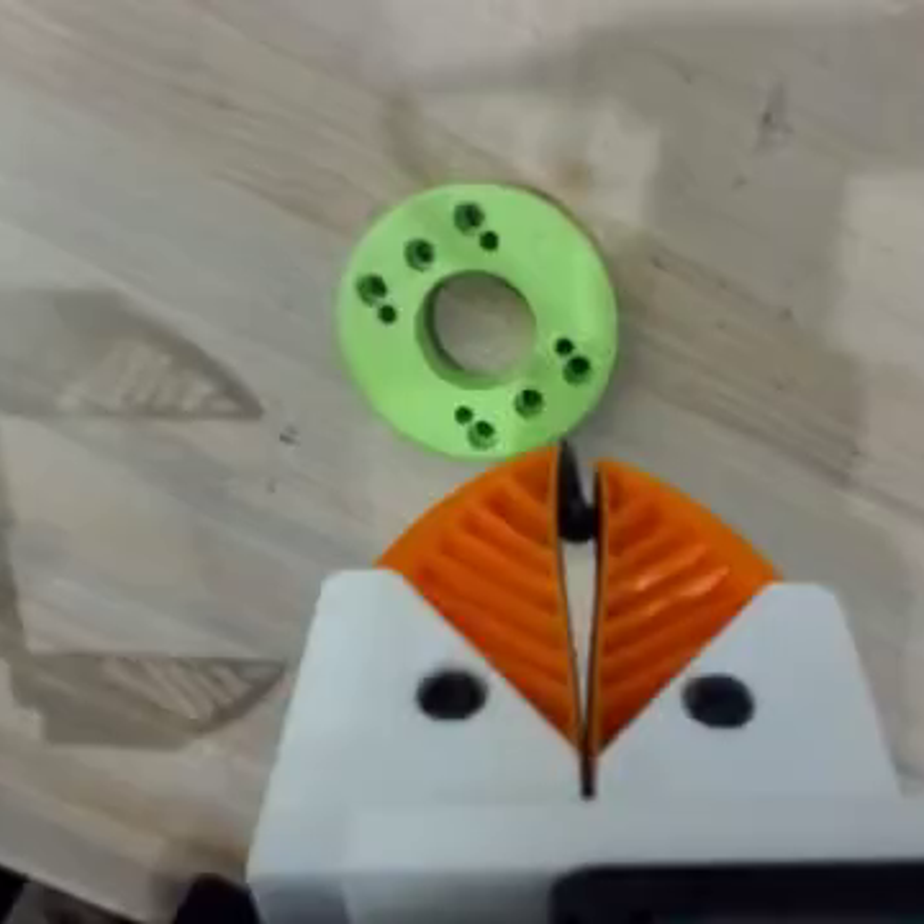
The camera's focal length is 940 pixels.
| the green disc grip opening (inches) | 3.4 |
